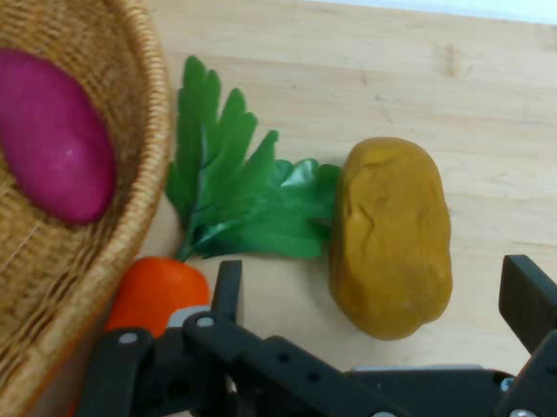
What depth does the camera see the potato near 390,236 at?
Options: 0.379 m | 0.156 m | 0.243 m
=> 0.243 m
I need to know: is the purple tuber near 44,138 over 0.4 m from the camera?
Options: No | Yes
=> No
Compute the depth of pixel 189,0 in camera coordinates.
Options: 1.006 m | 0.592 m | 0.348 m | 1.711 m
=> 0.348 m
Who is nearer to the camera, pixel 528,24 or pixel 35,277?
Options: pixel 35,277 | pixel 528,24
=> pixel 35,277
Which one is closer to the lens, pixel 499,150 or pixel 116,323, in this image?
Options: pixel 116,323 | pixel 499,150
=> pixel 116,323
